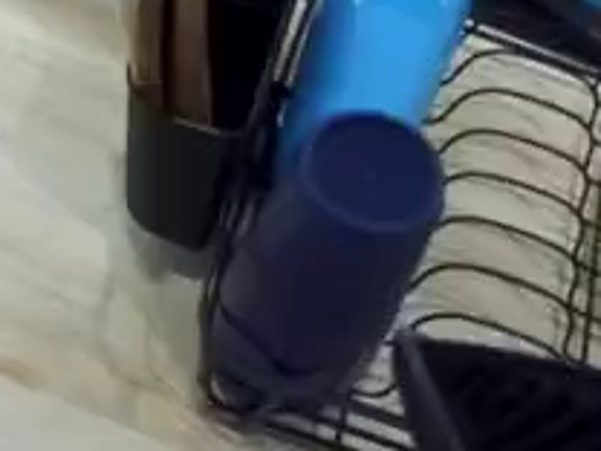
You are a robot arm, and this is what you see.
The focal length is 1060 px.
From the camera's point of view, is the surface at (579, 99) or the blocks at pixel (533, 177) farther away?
Blocks not found
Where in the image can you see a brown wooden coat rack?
Brown wooden coat rack not found
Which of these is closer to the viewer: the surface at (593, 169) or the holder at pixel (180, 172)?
holder at pixel (180, 172)
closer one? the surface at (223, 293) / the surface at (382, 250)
surface at (382, 250)
